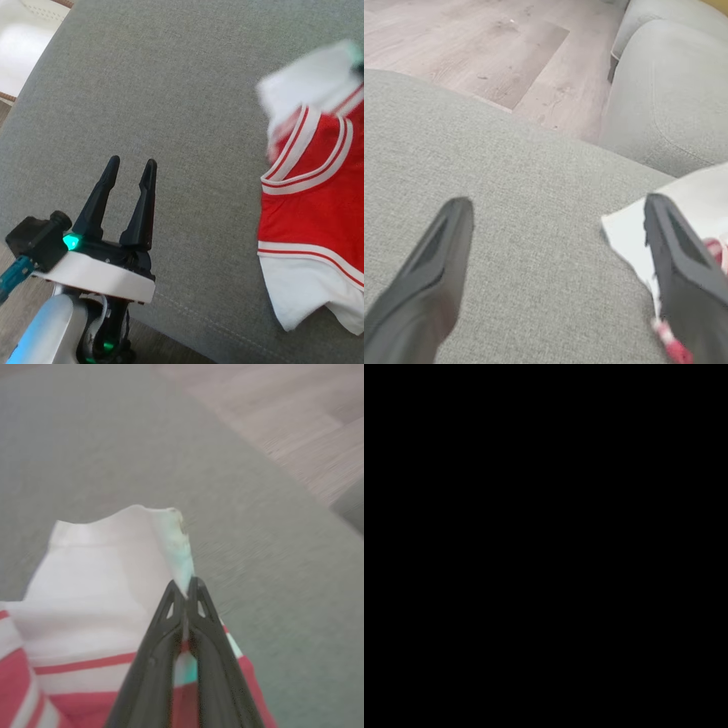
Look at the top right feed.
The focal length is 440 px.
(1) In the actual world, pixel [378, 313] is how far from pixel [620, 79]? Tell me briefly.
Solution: It's about 120.4 cm.
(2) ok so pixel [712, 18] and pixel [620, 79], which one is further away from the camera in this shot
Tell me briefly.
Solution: Farther: pixel [712, 18]
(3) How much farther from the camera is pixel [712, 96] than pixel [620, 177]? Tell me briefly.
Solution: Depth difference is 42.2 cm.
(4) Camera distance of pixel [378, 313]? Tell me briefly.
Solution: 7.3 cm, roughly.
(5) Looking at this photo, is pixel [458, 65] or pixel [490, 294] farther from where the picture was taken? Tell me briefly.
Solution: Pixel [458, 65] sits farther back.
